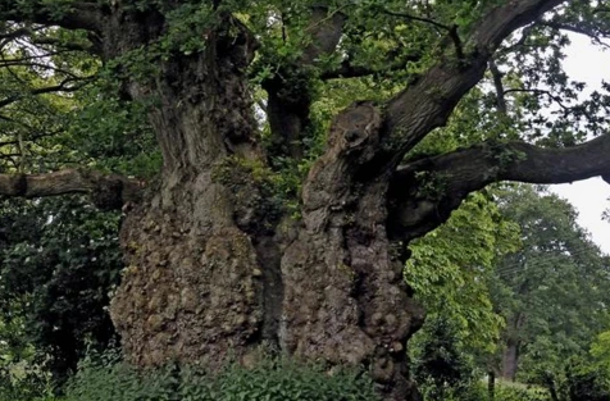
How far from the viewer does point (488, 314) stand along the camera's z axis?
24.3 m

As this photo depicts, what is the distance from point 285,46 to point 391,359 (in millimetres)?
4092

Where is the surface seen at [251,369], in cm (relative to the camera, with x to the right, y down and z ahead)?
(-65, 207, 875)

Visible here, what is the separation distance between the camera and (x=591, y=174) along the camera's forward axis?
962cm

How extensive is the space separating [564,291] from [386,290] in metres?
30.8

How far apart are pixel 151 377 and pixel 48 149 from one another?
10.8 m

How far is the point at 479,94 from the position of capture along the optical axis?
13056mm

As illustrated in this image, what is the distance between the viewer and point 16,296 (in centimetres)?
1547

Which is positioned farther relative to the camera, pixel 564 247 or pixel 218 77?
pixel 564 247

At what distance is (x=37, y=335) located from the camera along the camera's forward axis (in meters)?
14.4

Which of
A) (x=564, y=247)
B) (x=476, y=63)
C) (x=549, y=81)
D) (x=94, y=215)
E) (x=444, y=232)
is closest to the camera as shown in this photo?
(x=476, y=63)

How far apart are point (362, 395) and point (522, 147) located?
413 cm

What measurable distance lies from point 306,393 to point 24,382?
912 cm

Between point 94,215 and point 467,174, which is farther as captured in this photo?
point 94,215

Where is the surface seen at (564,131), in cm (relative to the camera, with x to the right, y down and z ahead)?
(379, -101, 1067)

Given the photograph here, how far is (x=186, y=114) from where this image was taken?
33.2 feet

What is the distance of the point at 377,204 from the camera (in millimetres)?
9799

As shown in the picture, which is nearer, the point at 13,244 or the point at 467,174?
the point at 467,174

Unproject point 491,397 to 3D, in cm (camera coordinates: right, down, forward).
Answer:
(498, 528, 1945)

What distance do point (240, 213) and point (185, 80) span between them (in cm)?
206

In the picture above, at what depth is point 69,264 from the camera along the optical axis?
558 inches

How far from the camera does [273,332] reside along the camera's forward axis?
9.31 meters

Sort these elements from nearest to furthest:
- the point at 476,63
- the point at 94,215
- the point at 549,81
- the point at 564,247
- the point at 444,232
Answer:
the point at 476,63
the point at 549,81
the point at 94,215
the point at 444,232
the point at 564,247
